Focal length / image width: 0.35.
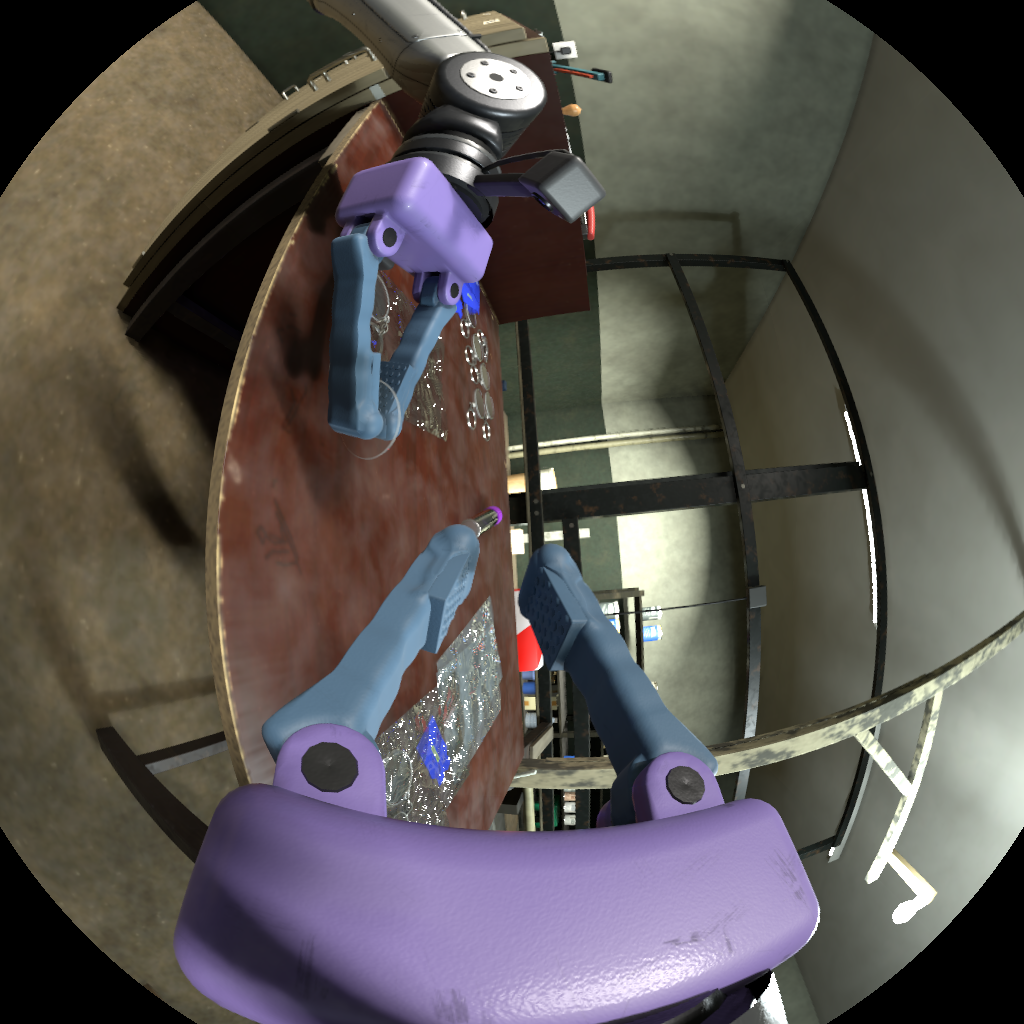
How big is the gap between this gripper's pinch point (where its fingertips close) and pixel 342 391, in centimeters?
10.5

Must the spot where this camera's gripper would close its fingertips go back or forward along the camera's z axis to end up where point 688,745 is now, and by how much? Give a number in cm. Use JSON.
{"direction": "back", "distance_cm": 7.1}

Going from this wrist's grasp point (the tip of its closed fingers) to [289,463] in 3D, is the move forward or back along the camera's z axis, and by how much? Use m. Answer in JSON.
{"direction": "forward", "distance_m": 0.033}

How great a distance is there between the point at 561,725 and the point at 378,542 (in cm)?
330.0

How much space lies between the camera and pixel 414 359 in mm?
176

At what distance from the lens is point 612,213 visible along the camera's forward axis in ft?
4.689

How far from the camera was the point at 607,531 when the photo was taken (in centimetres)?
366.4

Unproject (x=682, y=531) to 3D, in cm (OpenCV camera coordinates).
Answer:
(177.2, 20.3, 348.0)

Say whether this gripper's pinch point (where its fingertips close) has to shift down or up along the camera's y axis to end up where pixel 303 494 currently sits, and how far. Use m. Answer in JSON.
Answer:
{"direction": "up", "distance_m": 0.031}

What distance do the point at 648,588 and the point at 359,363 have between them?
374.6cm

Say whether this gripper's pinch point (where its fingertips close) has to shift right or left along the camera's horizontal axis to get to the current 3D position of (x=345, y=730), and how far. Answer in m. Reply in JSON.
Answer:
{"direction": "left", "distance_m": 0.023}

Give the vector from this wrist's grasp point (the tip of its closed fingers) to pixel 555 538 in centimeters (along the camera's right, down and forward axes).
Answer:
(44.5, 24.7, 350.6)

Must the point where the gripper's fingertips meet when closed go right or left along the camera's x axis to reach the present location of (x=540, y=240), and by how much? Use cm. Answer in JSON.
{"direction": "right", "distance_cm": 5.3}

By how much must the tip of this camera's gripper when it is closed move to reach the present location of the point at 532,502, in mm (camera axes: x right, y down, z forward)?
(65, -49, 933)

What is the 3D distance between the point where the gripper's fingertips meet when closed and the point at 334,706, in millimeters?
86

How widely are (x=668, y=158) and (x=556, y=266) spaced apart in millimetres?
1474

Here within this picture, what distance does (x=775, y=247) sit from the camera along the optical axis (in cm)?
141.8

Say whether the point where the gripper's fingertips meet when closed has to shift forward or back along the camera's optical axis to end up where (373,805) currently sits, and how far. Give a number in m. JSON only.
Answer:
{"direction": "back", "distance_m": 0.096}

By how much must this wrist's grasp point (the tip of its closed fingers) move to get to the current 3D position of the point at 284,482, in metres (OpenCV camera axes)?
(-0.114, -0.037, 0.029)

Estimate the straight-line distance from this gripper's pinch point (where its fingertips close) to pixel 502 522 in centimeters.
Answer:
47.1
